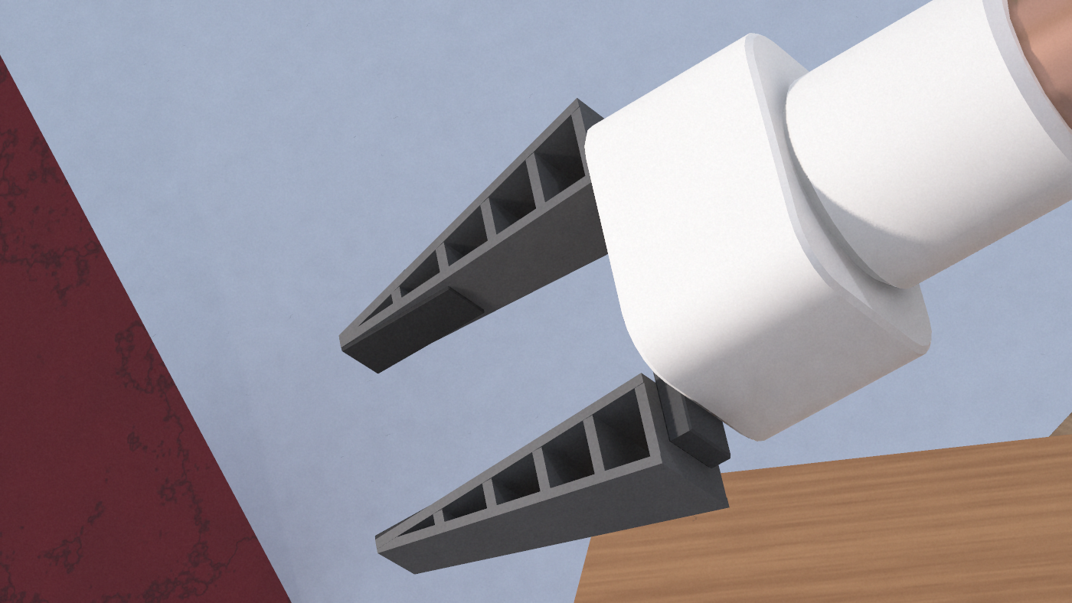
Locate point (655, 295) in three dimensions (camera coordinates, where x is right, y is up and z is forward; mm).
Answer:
(25, 1, 813)

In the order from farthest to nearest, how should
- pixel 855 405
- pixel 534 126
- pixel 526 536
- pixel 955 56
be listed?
1. pixel 534 126
2. pixel 855 405
3. pixel 526 536
4. pixel 955 56

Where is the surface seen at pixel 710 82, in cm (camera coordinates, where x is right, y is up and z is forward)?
(3.8, 4.7, 82.8)

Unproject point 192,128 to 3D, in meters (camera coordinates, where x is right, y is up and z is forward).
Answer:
(-0.291, 0.147, 3.254)

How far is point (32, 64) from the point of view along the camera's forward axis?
3421 mm

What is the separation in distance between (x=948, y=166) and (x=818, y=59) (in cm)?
223.6

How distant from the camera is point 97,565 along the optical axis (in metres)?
2.55

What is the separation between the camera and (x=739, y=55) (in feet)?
2.71

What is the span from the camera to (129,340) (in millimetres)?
2517

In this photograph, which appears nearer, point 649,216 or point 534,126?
point 649,216

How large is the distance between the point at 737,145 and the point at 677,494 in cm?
7.7

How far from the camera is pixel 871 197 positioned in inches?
31.65

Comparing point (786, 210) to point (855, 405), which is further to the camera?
point (855, 405)

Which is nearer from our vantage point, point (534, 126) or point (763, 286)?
point (763, 286)

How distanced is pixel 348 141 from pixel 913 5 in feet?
1.57

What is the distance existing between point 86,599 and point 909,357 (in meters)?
1.77

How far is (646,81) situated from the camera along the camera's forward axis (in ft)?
10.11

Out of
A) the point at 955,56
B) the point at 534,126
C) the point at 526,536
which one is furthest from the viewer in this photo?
the point at 534,126

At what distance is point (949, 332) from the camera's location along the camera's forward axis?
107.09 inches

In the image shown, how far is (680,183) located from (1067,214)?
1.99 metres

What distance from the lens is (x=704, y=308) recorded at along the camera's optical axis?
0.81 m

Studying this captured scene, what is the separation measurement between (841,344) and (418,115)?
2.35 meters

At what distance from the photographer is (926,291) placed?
2763 millimetres
